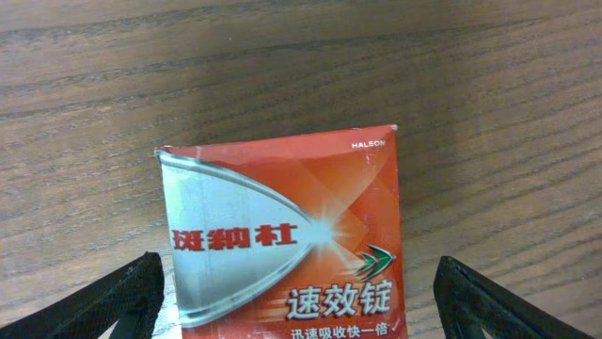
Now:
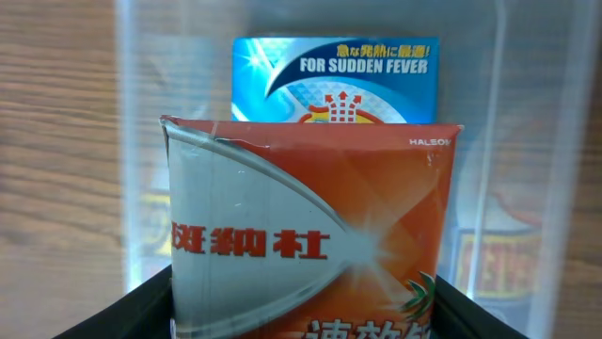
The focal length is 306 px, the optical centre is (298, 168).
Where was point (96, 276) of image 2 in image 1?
out of view
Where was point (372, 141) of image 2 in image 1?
moved
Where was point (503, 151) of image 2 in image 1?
out of view
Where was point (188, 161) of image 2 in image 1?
moved
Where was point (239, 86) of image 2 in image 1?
out of view
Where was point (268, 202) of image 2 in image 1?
moved
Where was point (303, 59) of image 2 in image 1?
out of view
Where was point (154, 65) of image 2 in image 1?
out of view
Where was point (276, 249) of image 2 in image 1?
moved
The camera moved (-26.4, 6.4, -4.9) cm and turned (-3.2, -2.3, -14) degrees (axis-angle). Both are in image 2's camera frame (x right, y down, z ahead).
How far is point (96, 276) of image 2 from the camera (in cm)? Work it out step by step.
Same point in image 1: out of view, so can't triangulate
Depth ≈ 21.4 cm
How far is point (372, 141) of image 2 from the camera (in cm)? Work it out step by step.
Same point in image 1: it moved, so can't triangulate
Depth ≈ 6.4 cm
